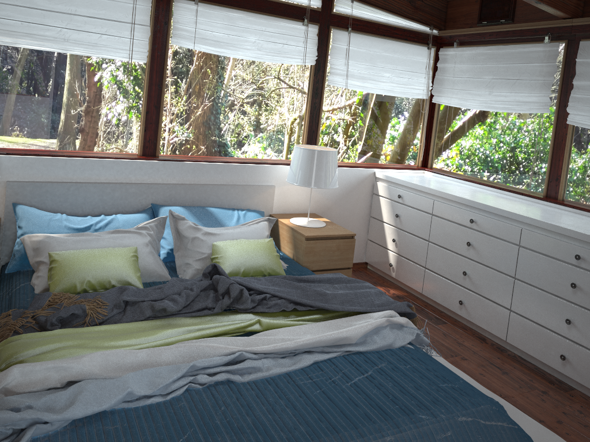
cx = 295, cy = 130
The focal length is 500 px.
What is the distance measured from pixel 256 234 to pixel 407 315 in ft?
3.68

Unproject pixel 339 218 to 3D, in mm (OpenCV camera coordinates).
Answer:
(390, 774, 4392)

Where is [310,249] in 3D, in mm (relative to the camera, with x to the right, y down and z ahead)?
(111, 840, 3527)

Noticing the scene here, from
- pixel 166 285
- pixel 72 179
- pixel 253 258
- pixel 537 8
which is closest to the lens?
pixel 166 285

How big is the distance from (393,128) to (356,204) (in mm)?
827

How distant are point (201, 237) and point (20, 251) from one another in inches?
40.6

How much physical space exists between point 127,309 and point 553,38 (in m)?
3.50

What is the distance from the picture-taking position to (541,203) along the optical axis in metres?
3.71

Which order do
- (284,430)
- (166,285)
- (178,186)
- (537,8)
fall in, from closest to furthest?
(284,430) → (166,285) → (178,186) → (537,8)

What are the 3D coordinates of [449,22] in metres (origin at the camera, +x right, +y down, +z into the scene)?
(1.50, -1.05, 4.90)

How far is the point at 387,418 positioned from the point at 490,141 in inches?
115

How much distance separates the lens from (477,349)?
3.19 meters

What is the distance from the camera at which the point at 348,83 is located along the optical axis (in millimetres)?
4402

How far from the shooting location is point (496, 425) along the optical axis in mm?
1998

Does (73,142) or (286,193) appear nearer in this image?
(73,142)

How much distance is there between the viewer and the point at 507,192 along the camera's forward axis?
157 inches

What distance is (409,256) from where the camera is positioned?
4.05m

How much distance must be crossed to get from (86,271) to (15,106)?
1.31 meters

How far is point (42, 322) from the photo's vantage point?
2.23m

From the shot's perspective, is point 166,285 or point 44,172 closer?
point 166,285

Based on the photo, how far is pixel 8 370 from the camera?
1743 millimetres

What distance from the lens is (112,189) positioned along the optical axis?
3429 mm

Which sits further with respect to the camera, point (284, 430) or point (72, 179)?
point (72, 179)
